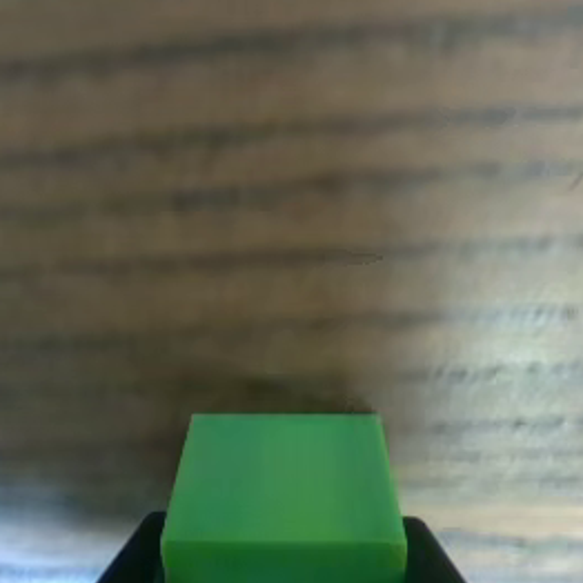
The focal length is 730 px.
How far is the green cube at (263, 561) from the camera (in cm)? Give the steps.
True size ≈ 2.4 cm
Endpoints: (163, 560), (403, 563)
Apparent size = √((403 - 163)² + (563 - 560)²) = 240 px
Depth = focal length · true size / apparent size = 730 · 2.4 / 240 = 7.3 cm
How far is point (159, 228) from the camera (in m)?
0.09
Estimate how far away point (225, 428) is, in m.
0.10
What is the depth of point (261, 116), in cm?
8.8
